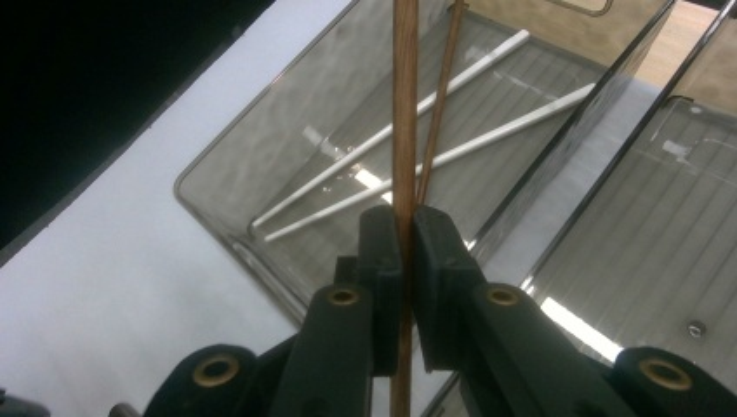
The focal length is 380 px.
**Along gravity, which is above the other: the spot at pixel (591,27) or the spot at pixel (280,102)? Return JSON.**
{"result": "spot at pixel (280,102)"}

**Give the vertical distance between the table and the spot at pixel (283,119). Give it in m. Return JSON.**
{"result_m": 0.048}

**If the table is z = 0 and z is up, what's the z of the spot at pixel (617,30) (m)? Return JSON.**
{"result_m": 0.026}

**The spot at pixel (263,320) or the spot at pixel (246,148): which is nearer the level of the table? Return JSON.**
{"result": "spot at pixel (263,320)"}

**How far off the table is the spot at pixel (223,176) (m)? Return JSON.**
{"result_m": 0.052}

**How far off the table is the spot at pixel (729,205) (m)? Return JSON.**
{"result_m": 0.000}

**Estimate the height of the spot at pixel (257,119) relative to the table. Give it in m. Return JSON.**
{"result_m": 0.065}

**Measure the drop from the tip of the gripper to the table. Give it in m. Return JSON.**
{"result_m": 0.133}

